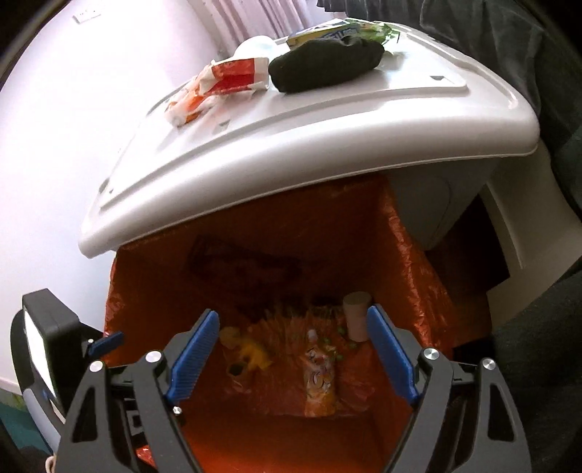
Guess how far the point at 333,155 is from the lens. 12.6cm.
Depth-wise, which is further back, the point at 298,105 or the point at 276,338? The point at 276,338.
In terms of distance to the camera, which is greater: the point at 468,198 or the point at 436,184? The point at 468,198.
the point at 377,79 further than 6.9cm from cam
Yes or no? Yes.
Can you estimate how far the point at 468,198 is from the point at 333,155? 21.5cm.
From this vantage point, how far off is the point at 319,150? 12.6cm.
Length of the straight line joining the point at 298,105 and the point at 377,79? 8.2cm.
